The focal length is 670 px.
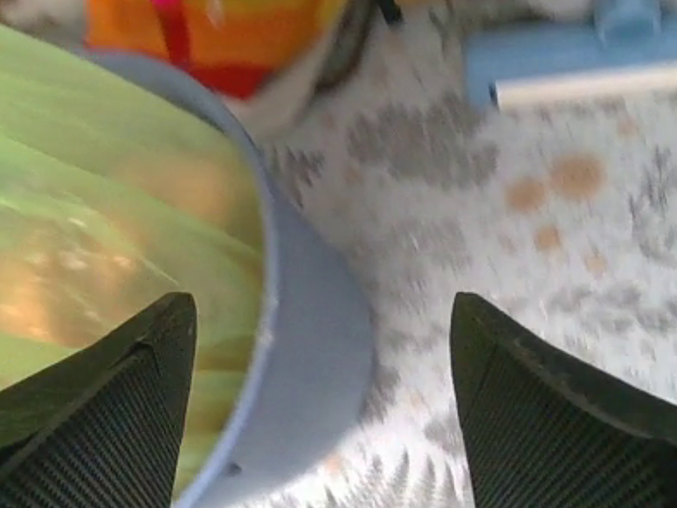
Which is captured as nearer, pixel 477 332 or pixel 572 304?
pixel 477 332

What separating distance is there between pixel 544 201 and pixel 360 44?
20.7cm

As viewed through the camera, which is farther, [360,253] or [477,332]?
[360,253]

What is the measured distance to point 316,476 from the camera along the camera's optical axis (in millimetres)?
508

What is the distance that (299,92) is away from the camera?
558 mm

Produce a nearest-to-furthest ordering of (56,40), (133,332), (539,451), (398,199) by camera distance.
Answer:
(539,451), (133,332), (398,199), (56,40)

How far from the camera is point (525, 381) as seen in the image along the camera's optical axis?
0.09 meters

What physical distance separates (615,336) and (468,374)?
39.9 centimetres

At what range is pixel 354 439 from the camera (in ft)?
1.67

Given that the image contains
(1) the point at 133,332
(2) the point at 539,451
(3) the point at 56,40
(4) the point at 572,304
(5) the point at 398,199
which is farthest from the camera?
(3) the point at 56,40

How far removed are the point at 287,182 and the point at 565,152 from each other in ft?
0.74

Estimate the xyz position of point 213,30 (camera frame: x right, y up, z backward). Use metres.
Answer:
(-0.110, 0.197, -0.579)

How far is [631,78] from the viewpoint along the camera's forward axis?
498 mm

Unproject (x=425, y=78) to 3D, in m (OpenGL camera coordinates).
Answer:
(0.074, 0.149, -0.568)

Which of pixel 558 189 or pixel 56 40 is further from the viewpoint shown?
pixel 56 40

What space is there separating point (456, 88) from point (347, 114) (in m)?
0.09

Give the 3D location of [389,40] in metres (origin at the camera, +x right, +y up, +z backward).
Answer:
(0.045, 0.188, -0.585)

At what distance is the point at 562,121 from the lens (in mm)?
533

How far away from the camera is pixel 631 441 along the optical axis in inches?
2.70

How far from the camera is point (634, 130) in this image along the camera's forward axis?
519mm

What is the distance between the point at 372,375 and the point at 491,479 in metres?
0.41

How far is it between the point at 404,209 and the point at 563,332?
5.97 inches

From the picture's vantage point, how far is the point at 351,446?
0.51m
